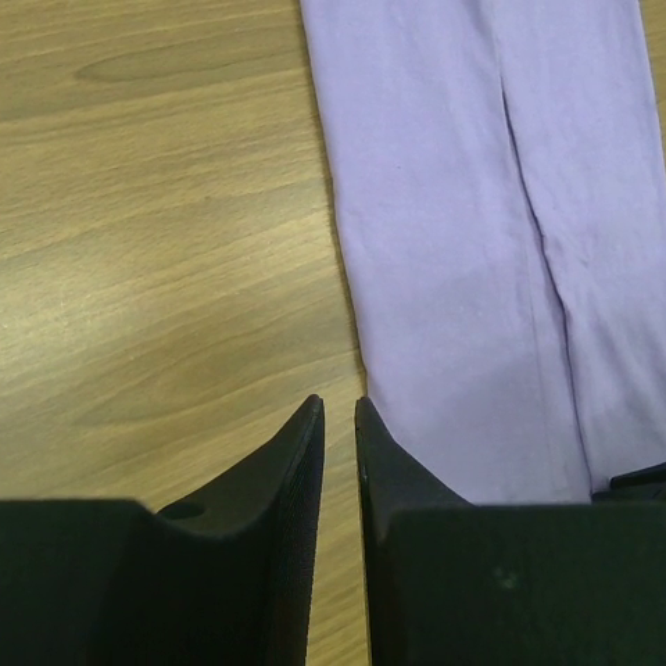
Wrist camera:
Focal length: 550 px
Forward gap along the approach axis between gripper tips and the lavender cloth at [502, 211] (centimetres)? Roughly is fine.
18
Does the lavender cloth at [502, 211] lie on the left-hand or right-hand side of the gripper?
right
